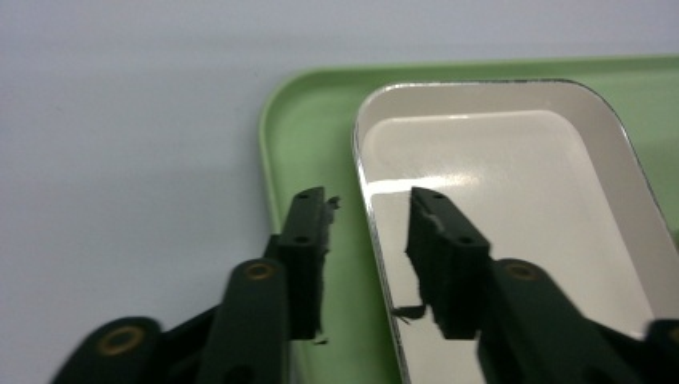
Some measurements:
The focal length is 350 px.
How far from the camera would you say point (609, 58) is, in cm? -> It's roughly 20.8 centimetres from the lens.
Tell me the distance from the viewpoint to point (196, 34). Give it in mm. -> 163 millimetres, roughly.
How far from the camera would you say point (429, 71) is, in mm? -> Point (429, 71) sits about 176 millimetres away.
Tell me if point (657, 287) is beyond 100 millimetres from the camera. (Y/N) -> Y.
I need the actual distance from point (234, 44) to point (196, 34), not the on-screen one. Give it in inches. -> They're about 0.7 inches apart.
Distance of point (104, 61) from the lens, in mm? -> Roughly 148 millimetres from the viewpoint.
